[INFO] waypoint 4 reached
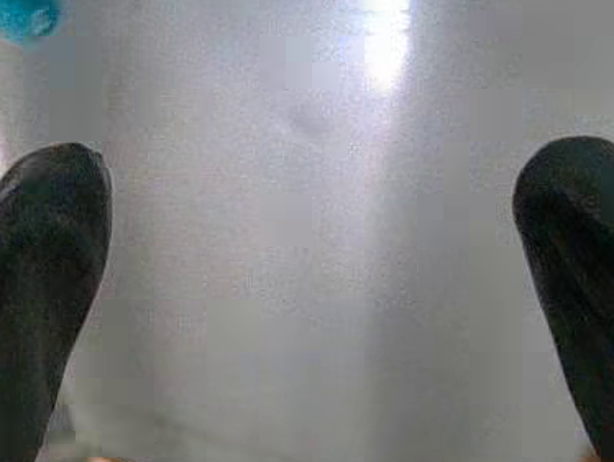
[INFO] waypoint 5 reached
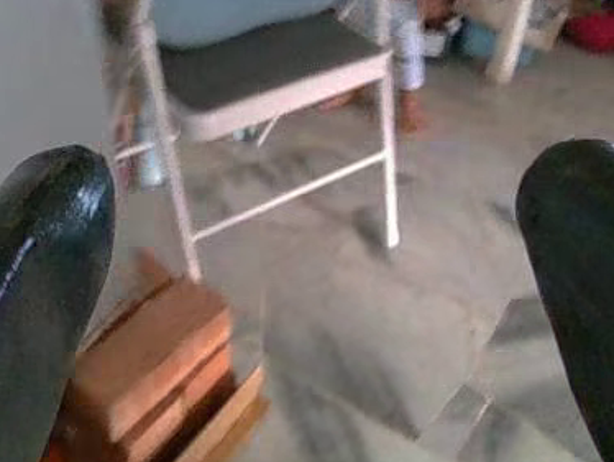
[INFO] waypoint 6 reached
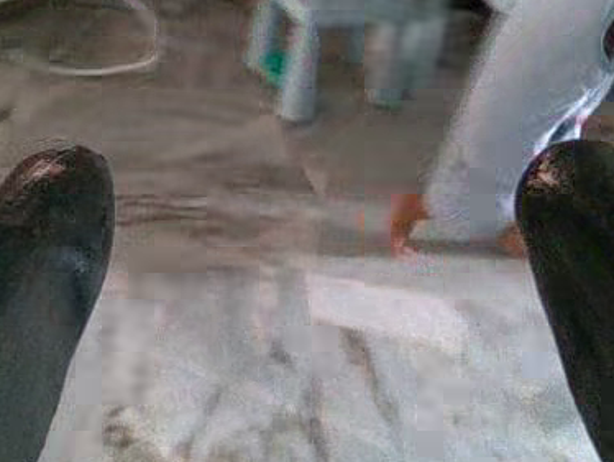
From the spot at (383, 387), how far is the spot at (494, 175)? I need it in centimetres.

37.7

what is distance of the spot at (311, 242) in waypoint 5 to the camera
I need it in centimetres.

122.5

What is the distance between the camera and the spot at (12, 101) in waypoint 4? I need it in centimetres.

43.0

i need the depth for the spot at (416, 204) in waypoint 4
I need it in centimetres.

39.2

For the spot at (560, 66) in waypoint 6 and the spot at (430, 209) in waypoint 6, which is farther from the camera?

spot at (430, 209) in waypoint 6

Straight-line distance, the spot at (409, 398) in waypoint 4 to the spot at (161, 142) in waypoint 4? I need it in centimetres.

25.3

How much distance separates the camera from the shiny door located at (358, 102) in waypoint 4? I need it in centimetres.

36.2

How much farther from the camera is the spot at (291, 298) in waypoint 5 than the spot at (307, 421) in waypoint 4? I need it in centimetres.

57.3

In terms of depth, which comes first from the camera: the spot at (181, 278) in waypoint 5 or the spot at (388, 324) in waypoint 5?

spot at (181, 278) in waypoint 5

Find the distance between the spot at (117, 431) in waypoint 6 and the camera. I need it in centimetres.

94.1

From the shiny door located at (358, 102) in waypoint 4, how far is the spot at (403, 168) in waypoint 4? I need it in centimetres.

4.7

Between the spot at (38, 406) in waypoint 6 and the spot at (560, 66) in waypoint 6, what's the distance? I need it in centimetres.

96.9

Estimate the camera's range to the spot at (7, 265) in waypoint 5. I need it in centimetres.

6.8

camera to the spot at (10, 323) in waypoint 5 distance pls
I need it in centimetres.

6.7

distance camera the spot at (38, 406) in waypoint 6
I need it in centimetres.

7.5

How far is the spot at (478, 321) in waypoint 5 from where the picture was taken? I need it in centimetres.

111.5

